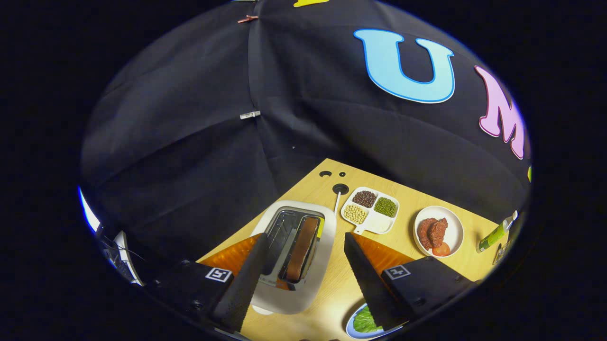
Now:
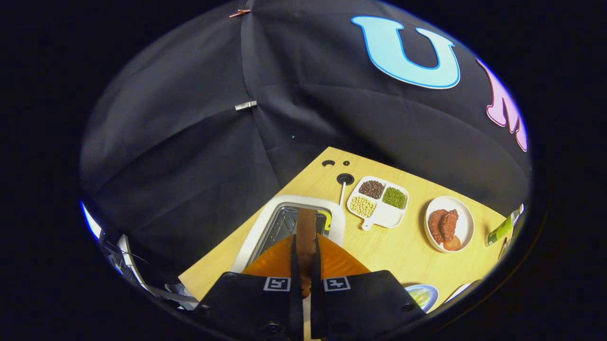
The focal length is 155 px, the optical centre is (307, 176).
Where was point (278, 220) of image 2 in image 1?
[277, 222]
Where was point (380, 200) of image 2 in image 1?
[372, 208]
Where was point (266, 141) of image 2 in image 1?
[268, 150]
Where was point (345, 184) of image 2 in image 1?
[340, 194]
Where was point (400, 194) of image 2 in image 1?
[391, 204]
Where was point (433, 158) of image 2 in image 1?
[425, 170]
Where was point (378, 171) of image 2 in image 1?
[372, 182]
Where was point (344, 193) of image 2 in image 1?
[339, 202]
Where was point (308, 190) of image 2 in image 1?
[306, 197]
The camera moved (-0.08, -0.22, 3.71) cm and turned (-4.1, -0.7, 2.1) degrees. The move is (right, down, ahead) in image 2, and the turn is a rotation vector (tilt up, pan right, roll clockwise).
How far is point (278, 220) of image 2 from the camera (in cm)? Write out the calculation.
Match in image 1: (277, 222)
Lens distortion: too large to triangulate
Depth by eye ≈ 20.7 cm
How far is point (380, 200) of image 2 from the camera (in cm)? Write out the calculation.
Match in image 1: (372, 208)
Lens distortion: too large to triangulate
Depth by eye ≈ 37.5 cm
